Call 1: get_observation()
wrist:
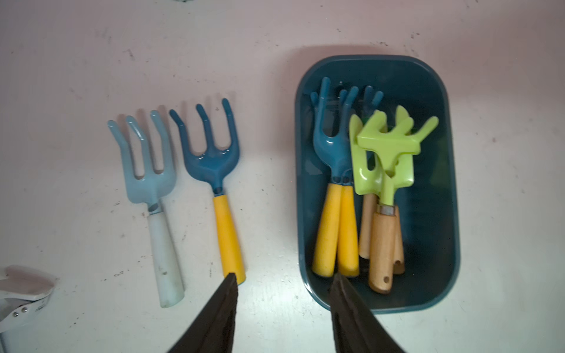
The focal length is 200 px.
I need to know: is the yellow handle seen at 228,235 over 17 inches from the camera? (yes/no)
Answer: no
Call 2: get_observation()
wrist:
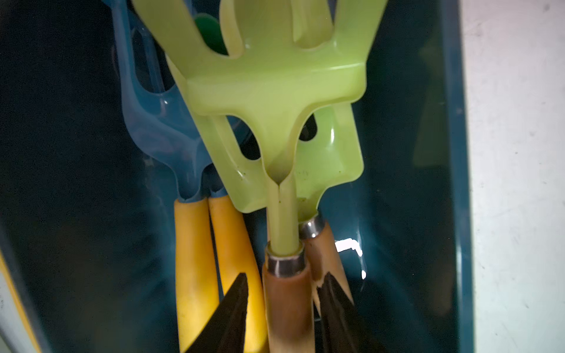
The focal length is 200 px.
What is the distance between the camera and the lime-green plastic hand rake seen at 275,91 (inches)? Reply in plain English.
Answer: The lime-green plastic hand rake seen at 275,91 appears at a camera distance of 3.0 inches.
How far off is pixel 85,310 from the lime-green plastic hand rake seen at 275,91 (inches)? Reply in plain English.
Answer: Between the lime-green plastic hand rake seen at 275,91 and pixel 85,310, the distance is 5.1 inches.
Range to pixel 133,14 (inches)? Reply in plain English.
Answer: The photo places pixel 133,14 at a depth of 4.1 inches.
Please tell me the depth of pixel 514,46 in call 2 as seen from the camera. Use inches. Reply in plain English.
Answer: Along the camera's viewing axis, pixel 514,46 in call 2 is 4.4 inches out.
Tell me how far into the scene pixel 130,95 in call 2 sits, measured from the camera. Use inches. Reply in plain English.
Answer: Pixel 130,95 in call 2 sits 4.0 inches from the camera.
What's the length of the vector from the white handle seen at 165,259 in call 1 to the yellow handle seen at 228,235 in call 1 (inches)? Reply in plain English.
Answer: The actual distance between the white handle seen at 165,259 in call 1 and the yellow handle seen at 228,235 in call 1 is close to 2.9 inches.
